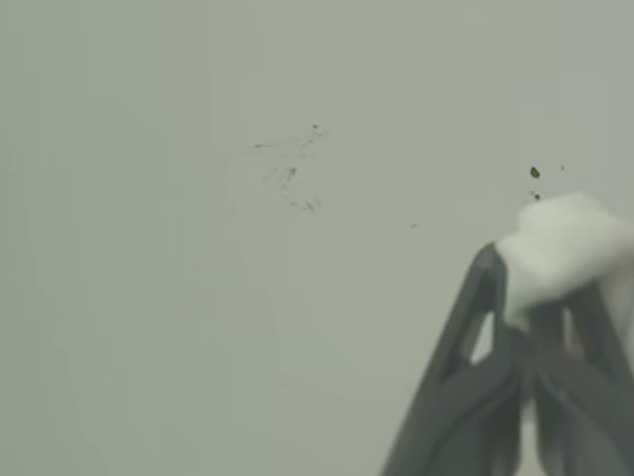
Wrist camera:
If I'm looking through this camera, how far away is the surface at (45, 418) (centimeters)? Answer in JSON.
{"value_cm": 41.5}
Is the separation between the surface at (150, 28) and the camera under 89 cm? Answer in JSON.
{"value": true}
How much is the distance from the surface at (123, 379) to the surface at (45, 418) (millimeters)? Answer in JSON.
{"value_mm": 39}
